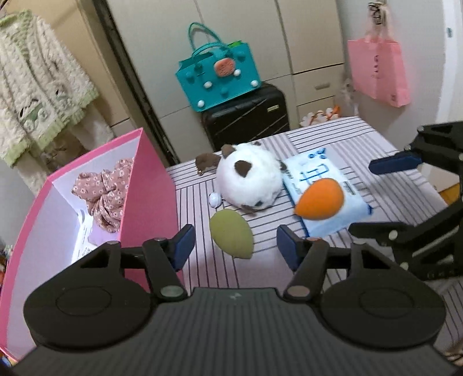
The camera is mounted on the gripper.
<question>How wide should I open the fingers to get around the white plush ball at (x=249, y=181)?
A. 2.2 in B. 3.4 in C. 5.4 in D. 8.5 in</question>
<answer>B</answer>
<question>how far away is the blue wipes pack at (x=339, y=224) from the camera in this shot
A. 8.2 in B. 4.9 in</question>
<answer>A</answer>
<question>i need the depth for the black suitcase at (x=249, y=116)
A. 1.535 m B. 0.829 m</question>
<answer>B</answer>
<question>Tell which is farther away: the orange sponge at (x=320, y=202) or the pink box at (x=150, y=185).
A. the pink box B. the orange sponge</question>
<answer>A</answer>
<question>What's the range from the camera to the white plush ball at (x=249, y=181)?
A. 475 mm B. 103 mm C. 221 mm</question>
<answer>C</answer>
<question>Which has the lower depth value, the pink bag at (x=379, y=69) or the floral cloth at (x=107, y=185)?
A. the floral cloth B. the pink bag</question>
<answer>A</answer>
